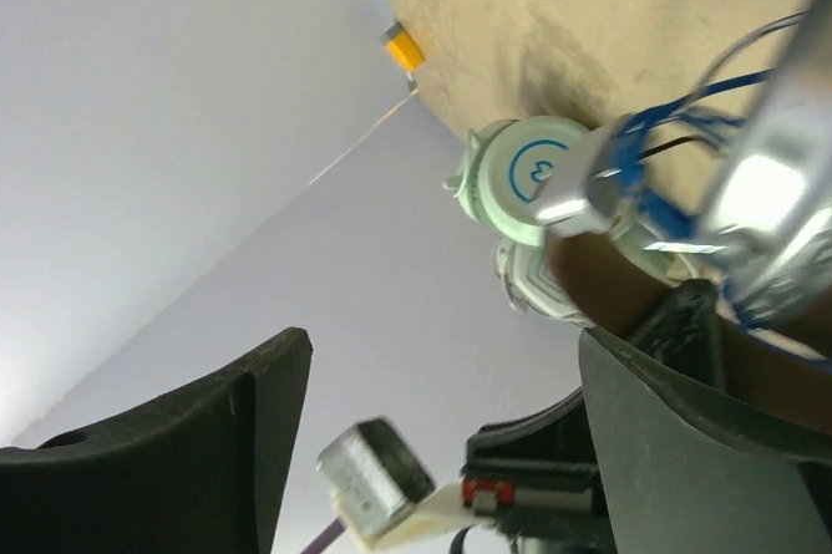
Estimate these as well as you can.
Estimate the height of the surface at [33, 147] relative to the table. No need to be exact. 349 millimetres
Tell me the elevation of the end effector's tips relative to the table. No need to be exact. 183 millimetres
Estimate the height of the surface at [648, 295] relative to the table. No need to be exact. 110 millimetres
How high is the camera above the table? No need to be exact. 178 millimetres
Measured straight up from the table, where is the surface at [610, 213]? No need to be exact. 129 millimetres
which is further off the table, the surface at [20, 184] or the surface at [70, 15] The surface at [20, 184]
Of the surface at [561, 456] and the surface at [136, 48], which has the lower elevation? The surface at [561, 456]
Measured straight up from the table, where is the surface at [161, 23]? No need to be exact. 192 millimetres
